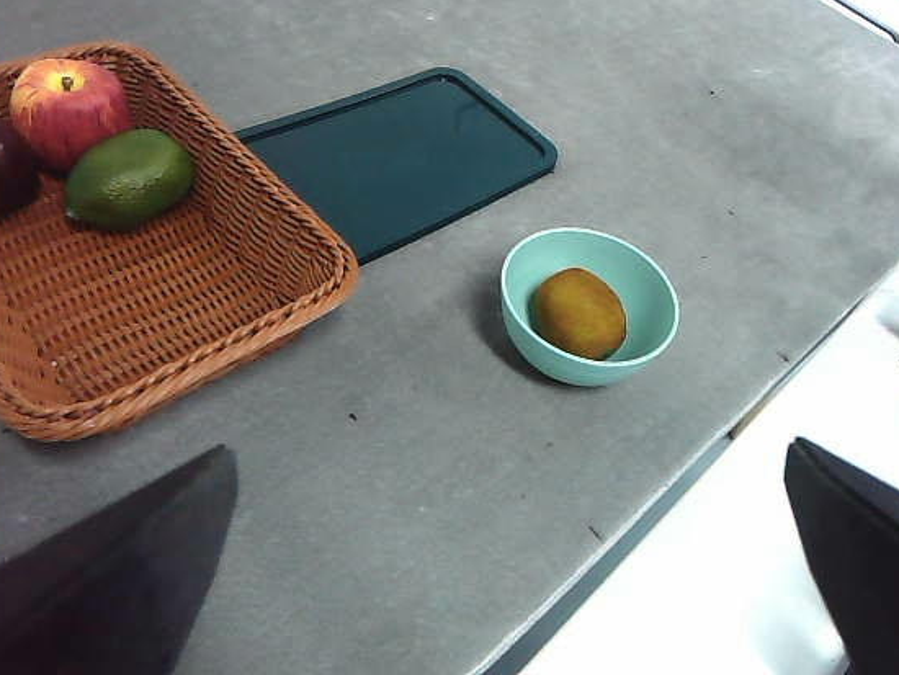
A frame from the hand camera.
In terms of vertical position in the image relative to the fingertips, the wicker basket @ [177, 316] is further up.
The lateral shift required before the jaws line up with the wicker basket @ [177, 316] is 21 centimeters to the left.
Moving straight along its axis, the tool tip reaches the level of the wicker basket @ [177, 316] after 31 centimeters.
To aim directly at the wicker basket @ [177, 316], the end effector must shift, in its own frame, down.
